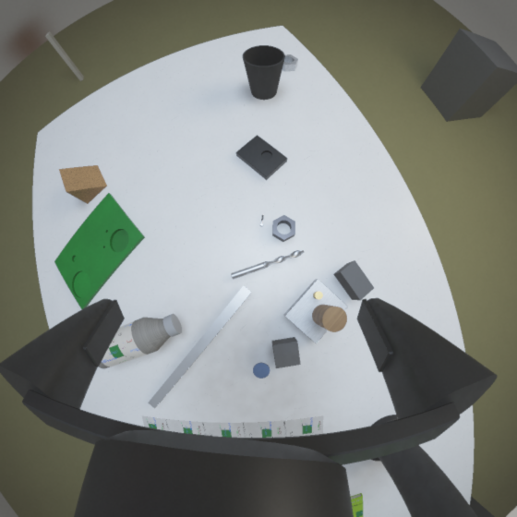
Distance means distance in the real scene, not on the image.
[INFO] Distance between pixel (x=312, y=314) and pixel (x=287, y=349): 58 mm
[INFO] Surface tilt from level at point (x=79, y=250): 1°
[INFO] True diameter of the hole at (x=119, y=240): 39 mm
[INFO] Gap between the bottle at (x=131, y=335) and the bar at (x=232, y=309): 26 mm
